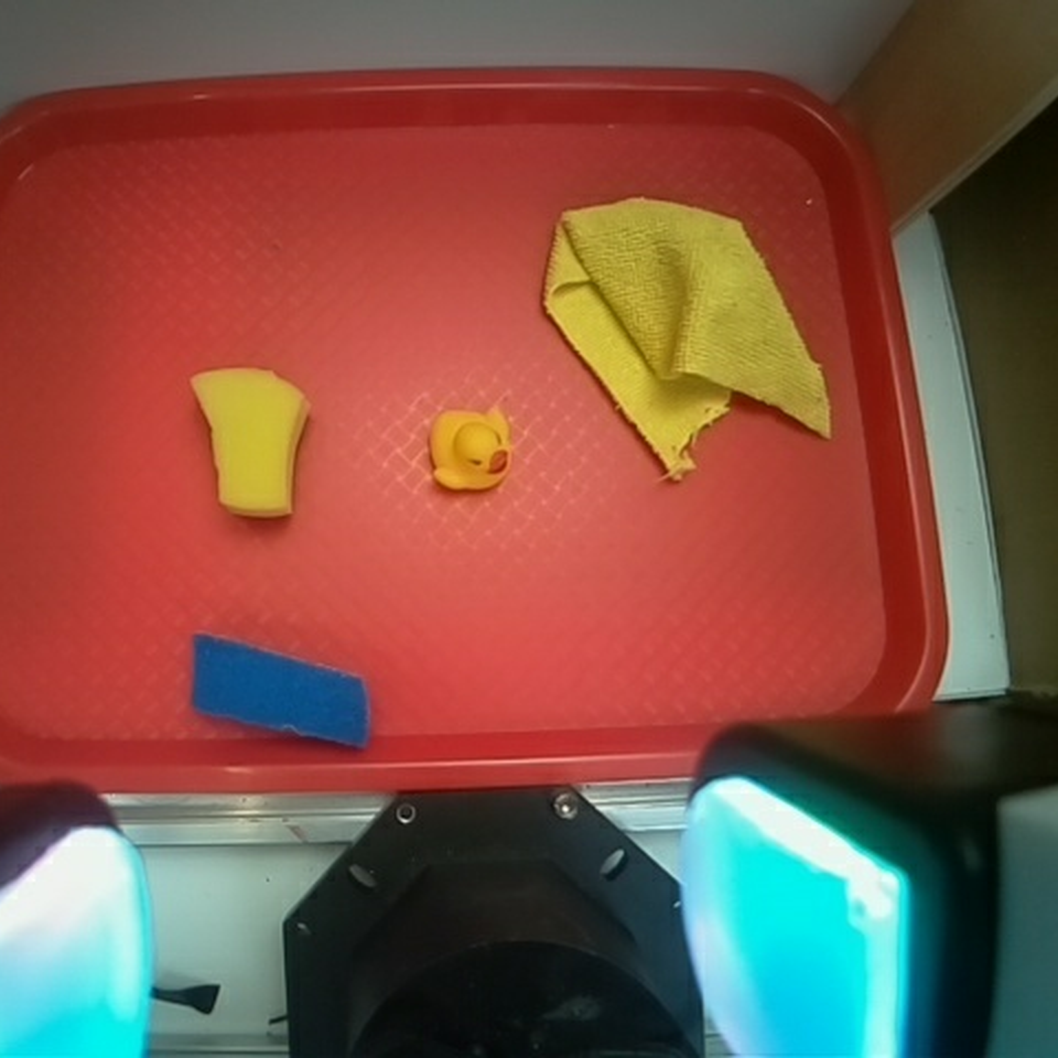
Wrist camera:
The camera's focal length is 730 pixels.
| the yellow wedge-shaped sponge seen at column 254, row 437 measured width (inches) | 1.4 |
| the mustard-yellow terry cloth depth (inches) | 10.7 |
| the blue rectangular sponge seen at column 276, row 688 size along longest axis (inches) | 2.6 |
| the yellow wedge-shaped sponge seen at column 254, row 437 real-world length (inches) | 2.3 |
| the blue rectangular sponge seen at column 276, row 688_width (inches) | 1.0 |
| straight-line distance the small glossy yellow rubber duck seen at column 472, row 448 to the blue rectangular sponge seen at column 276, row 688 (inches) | 4.5 |
